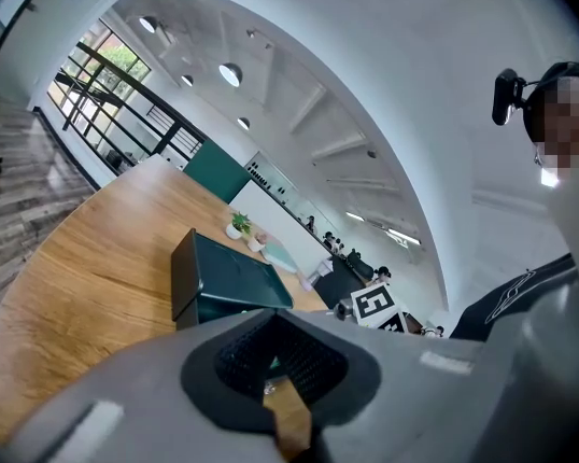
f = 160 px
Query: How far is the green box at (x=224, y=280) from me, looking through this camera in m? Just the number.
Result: 0.24
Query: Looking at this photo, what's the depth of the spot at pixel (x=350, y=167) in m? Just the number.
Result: 4.39
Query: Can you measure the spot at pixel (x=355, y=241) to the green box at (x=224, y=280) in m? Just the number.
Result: 5.86
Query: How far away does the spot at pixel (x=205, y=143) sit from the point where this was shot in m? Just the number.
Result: 0.97
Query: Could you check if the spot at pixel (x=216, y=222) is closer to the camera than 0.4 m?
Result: No
